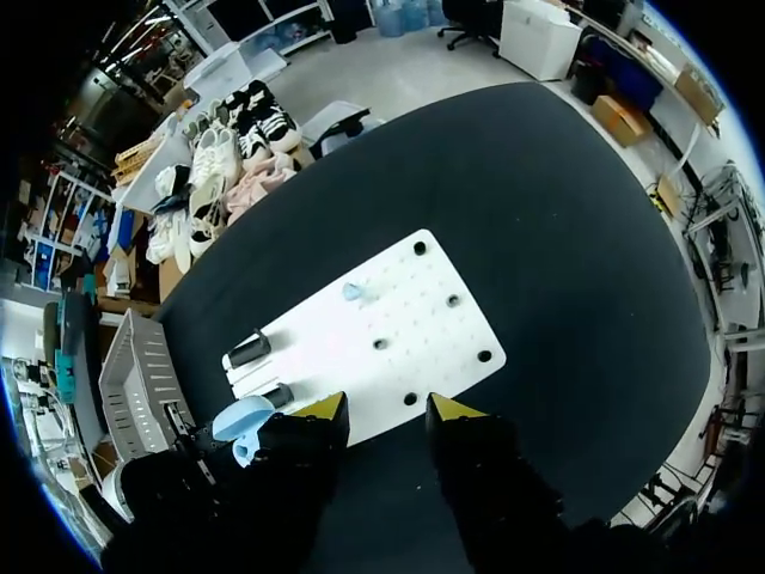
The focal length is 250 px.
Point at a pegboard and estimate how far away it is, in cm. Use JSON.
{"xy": [407, 322], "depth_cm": 24.1}
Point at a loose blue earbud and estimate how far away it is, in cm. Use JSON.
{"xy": [353, 292], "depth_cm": 22.0}
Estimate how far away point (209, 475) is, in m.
0.132
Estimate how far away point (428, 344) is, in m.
0.235
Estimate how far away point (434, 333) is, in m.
0.235
